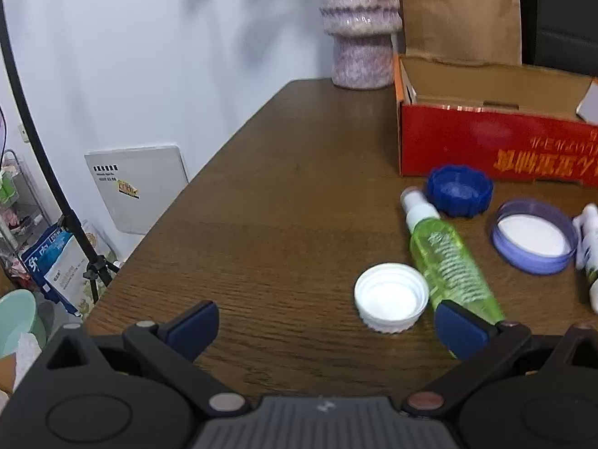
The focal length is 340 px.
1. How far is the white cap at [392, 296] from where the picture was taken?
Its depth is about 17.9 cm.
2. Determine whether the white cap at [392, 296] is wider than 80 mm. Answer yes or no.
No
